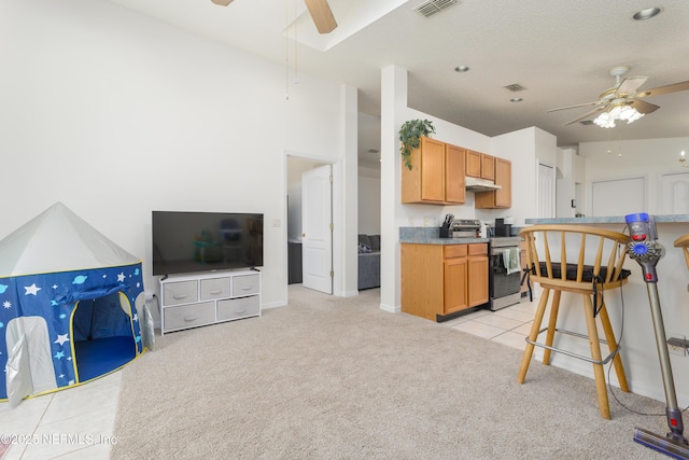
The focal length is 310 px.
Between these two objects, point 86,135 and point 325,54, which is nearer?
point 86,135

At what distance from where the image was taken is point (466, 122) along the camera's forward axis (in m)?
5.91

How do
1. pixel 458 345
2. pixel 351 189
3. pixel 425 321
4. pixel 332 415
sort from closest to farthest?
1. pixel 332 415
2. pixel 458 345
3. pixel 425 321
4. pixel 351 189

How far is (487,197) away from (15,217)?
5.55 meters

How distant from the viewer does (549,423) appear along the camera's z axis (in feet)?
5.40

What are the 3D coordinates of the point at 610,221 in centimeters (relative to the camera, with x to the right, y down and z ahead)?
(161, -5, 189)

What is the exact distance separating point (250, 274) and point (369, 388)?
2.03 m

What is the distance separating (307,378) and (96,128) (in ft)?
9.65

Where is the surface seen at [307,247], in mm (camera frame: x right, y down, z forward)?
(-632, 293, 5328)

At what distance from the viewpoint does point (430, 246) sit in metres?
3.57

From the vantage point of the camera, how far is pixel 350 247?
4.70 m

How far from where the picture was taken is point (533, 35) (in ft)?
10.5

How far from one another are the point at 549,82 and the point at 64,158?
563cm

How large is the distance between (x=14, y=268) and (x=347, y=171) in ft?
11.8

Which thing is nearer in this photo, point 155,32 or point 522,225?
point 155,32

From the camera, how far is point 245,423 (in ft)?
5.44

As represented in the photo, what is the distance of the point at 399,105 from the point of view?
13.0ft

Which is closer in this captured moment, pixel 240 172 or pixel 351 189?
pixel 240 172

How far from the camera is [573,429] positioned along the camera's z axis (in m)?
1.60

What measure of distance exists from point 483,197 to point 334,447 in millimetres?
4495

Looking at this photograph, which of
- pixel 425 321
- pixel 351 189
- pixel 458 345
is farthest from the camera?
pixel 351 189

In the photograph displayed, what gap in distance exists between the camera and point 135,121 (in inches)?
122

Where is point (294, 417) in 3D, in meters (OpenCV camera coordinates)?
(-0.27, 1.02, 1.71)
